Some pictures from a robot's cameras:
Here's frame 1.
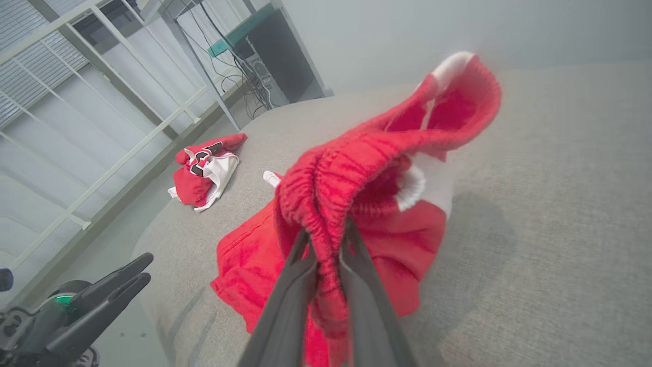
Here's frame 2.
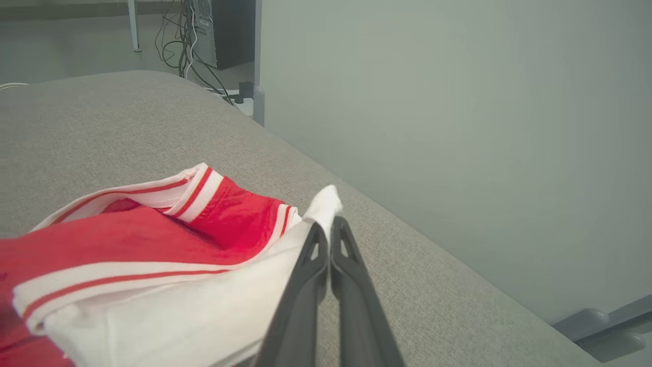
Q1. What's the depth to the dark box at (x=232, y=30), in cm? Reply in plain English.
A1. The camera is separated from the dark box at (x=232, y=30) by 103.2 centimetres.

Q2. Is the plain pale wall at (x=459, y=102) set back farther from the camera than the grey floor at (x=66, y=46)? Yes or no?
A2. No.

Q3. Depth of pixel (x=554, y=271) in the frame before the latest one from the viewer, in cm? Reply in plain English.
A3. The range from the camera to pixel (x=554, y=271) in the frame before the latest one is 14.3 centimetres.

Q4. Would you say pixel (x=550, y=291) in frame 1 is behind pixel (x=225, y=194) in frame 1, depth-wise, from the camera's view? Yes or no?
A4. No.

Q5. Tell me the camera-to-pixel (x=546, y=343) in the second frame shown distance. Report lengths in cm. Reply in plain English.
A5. Seen from the camera, pixel (x=546, y=343) in the second frame shown lies at a depth of 24.6 centimetres.

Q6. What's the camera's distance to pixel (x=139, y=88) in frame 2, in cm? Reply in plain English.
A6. Pixel (x=139, y=88) in frame 2 sits 39.0 centimetres from the camera.

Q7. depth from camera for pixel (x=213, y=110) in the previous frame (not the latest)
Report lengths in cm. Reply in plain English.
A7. The distance from the camera to pixel (x=213, y=110) in the previous frame (not the latest) is 170.2 centimetres.

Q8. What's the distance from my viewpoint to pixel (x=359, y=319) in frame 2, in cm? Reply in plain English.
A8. Pixel (x=359, y=319) in frame 2 sits 6.1 centimetres from the camera.

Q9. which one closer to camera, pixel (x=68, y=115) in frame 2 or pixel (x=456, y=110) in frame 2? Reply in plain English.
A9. When pixel (x=68, y=115) in frame 2 and pixel (x=456, y=110) in frame 2 are compared by distance to the camera, the closer is pixel (x=68, y=115) in frame 2.

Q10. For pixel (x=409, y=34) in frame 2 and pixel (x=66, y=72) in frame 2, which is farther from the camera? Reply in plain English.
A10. Out of pixel (x=409, y=34) in frame 2 and pixel (x=66, y=72) in frame 2, the one further from the camera is pixel (x=66, y=72) in frame 2.

